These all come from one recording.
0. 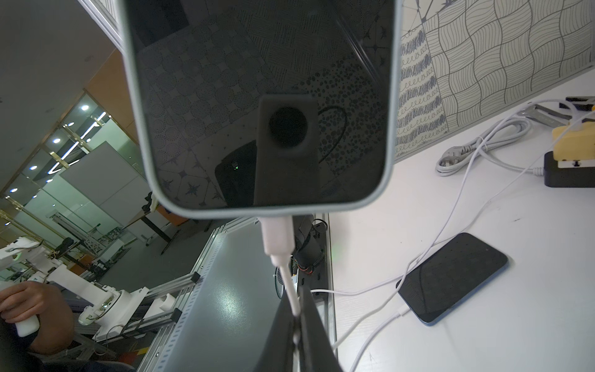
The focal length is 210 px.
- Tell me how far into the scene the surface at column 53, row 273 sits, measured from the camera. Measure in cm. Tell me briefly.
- Maybe 67.8 cm.
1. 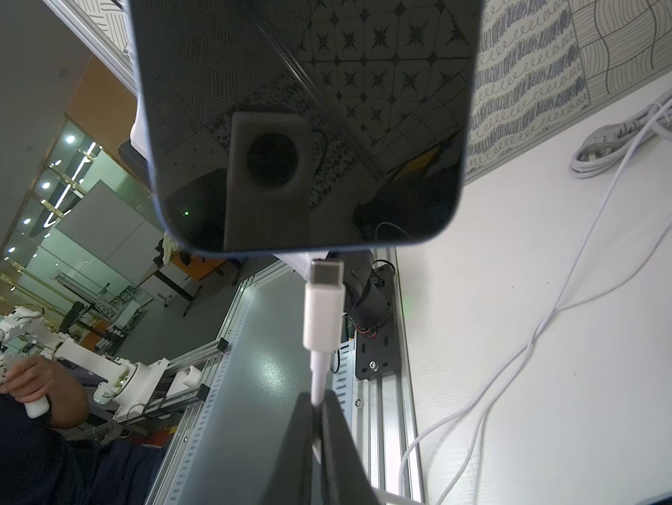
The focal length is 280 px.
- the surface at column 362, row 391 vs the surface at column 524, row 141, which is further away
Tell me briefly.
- the surface at column 524, row 141
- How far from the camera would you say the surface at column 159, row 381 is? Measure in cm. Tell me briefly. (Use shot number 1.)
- Maybe 82.2 cm.
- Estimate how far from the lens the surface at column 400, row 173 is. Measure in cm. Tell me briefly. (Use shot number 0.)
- Approximately 55.0 cm.
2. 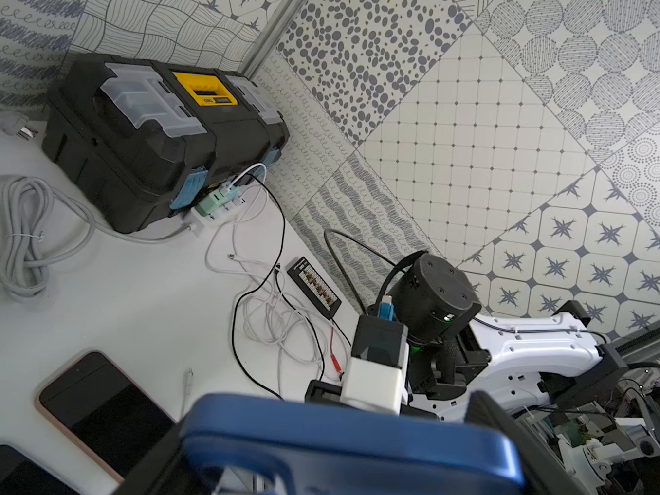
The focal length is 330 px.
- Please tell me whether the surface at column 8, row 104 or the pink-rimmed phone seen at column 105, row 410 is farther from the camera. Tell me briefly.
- The surface at column 8, row 104, I'd say.
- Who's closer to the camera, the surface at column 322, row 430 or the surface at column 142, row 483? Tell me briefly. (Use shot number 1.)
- The nearer one is the surface at column 322, row 430.
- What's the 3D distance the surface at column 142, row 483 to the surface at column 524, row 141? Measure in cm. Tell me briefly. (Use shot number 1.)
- About 120.6 cm, straight-line.
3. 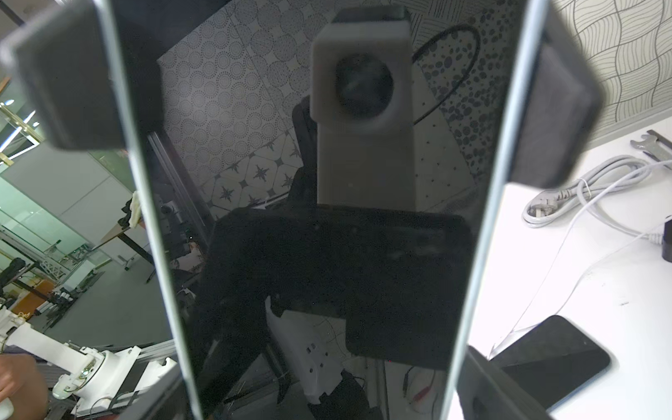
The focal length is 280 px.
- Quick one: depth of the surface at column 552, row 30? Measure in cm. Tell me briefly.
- 4.7 cm from the camera.
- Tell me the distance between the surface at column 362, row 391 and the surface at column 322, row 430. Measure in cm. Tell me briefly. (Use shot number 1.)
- ~36.2 cm
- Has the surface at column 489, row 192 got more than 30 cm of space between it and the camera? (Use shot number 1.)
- Yes
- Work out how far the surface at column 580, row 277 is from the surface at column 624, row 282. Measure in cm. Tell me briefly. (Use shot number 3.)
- Around 4.2 cm, point to point.
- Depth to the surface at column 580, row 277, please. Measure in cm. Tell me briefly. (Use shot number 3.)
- The depth is 40.0 cm.
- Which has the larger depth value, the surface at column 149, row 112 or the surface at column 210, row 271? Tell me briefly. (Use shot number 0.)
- The surface at column 210, row 271, by depth.
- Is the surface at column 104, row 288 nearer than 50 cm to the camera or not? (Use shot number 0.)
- No
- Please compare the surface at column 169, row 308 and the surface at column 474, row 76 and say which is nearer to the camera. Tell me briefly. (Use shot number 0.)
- The surface at column 474, row 76 is closer to the camera.
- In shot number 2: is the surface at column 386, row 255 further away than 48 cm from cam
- Yes
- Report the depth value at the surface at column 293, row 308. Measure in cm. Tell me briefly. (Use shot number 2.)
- The depth is 70.0 cm.
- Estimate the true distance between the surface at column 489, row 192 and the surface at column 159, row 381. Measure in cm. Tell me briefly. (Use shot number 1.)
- 97.6 cm
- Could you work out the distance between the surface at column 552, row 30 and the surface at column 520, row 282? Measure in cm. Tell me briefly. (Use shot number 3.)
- Approximately 48.0 cm.
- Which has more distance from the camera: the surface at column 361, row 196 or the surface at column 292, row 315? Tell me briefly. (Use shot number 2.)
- The surface at column 361, row 196 is more distant.
